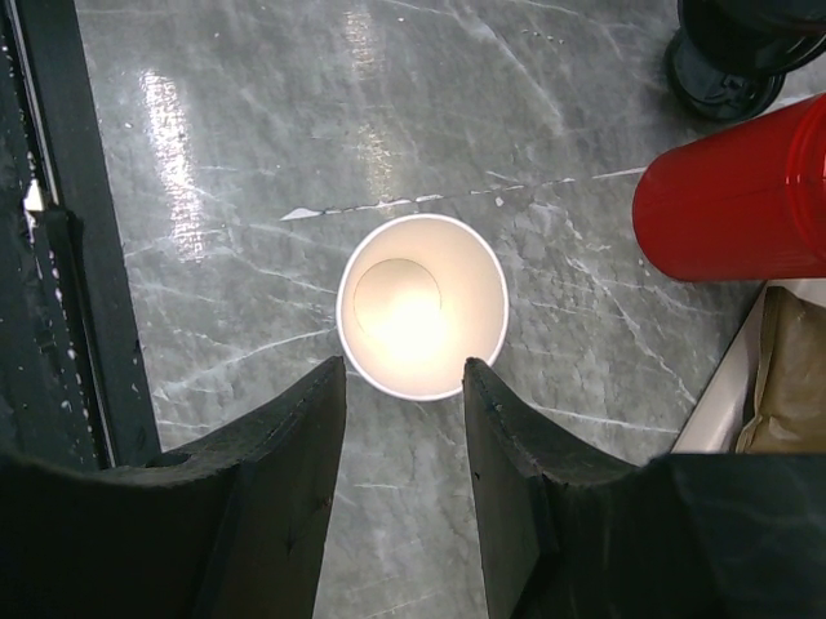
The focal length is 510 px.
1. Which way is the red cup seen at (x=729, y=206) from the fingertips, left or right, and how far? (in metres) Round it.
Measured sideways from the fingers, the position of the red cup seen at (x=729, y=206) is 0.19 m right.
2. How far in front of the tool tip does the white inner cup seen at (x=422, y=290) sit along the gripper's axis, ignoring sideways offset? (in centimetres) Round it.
Ignoring sideways offset, the white inner cup seen at (x=422, y=290) is ahead of the fingertips along the gripper's axis by 15 cm.
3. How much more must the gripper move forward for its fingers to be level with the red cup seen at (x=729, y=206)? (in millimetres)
Along where the gripper points, the separation between its tips and the red cup seen at (x=729, y=206) is 156 mm.
